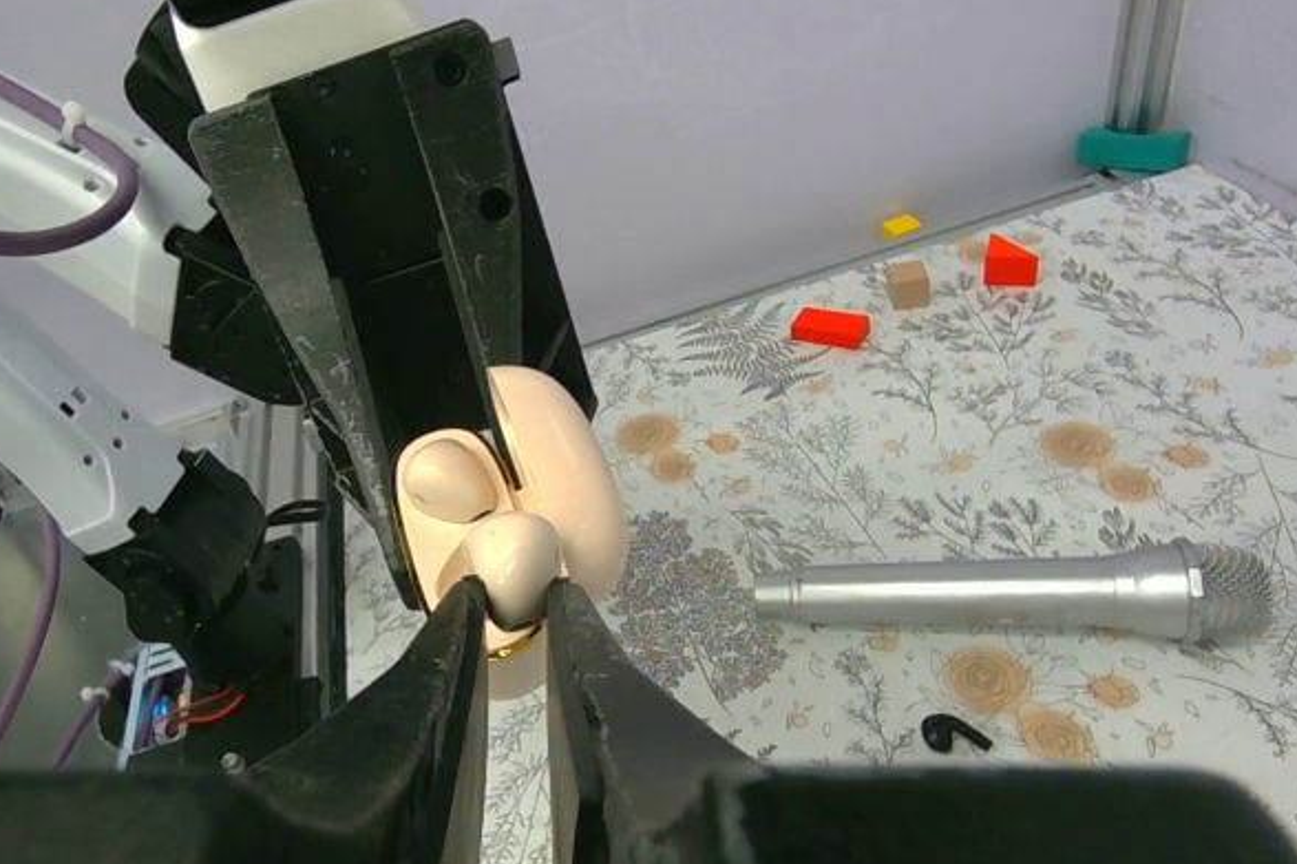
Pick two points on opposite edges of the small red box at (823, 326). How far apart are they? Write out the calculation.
Real size ≈ 5.2 cm
Opposite edges: (794, 323), (869, 332)
Size in the image = √((869 - 794)² + (332 - 323)²) = 76 px
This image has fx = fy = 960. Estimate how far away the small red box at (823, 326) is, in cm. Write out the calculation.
Depth = focal length · real size / size in the image = 960 · 5.2 / 76 = 65.7 cm
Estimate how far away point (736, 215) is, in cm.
81.3
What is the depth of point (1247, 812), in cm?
3.3
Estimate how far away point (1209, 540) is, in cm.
49.5
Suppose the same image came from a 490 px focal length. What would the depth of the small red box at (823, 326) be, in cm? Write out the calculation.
Depth = focal length · real size / size in the image = 490 · 5.2 / 76 = 33.5 cm
